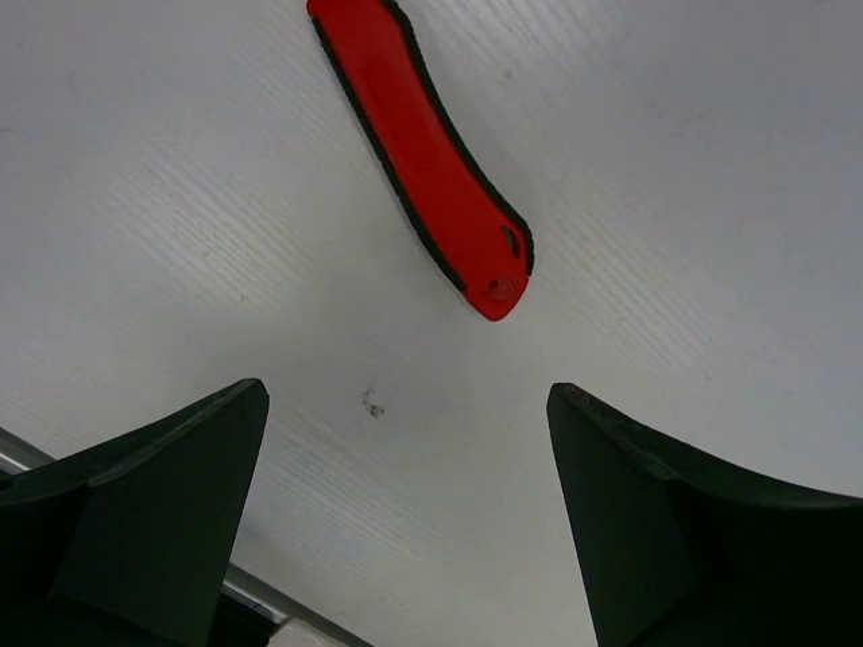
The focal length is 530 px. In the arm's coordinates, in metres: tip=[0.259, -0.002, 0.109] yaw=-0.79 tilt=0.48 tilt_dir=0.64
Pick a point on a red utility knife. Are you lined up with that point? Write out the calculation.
Red utility knife: at (468, 228)
Where the gripper would land: (399, 283)
Error right in the image ~ 0.027 m
Error up in the image ~ 0.029 m
Image right, in the arm's axes = (cos(yaw), sin(yaw)) = (cos(-0.79), sin(-0.79)) = (0.704, -0.710)
Image up, in the arm's axes = (-sin(yaw), cos(yaw)) = (0.710, 0.704)
Move = error right * image right + error up * image up = 0.027 * (0.704, -0.710) + 0.029 * (0.710, 0.704) = (0.040, 0.001) m
New position = tip + move = (0.259, -0.002) + (0.040, 0.001) = (0.299, -0.001) m
Length of the move = sqrt(0.040**2 + 0.001**2) = 0.040 m
Lined up (within 0.02 m)? 0.040 >= 0.02, so no
